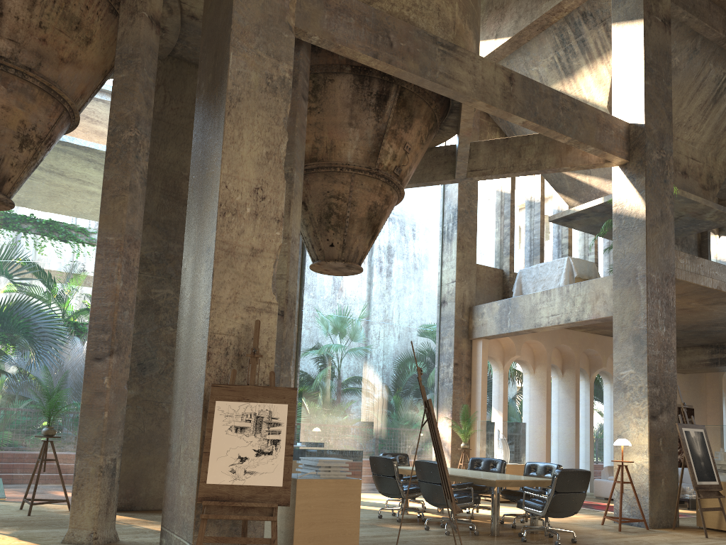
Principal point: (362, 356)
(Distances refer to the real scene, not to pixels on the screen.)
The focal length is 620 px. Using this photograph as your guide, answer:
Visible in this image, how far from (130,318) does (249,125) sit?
2.36 meters

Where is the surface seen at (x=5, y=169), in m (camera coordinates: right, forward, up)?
(-4.01, 6.98, 2.10)

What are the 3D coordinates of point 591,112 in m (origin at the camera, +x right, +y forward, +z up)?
(3.52, 9.59, 3.76)

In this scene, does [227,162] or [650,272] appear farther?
[650,272]

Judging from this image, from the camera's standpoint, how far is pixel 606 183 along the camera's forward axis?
13.3 meters

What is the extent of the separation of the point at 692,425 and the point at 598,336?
6461mm

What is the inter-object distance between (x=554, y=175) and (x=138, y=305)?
32.4ft

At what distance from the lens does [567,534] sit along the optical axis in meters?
8.19

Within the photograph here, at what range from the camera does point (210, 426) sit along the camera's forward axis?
4912 millimetres

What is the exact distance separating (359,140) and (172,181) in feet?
8.85

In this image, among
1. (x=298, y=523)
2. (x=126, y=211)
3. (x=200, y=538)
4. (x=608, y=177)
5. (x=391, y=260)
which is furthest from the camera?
(x=391, y=260)

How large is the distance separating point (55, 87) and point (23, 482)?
32215 mm

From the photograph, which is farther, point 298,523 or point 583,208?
point 583,208

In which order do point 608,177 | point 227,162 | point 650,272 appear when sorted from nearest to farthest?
point 227,162, point 650,272, point 608,177

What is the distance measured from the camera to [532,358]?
1461 cm

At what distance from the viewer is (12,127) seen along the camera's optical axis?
6.85 m

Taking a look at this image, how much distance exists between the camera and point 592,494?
14790 mm

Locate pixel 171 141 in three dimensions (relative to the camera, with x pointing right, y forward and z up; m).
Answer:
(-2.72, 8.87, 3.06)

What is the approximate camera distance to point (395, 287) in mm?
56910

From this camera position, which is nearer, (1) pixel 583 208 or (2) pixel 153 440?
(2) pixel 153 440

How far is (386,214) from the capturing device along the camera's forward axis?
948 centimetres

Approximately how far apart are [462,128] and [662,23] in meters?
4.25

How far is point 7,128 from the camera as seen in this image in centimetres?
682
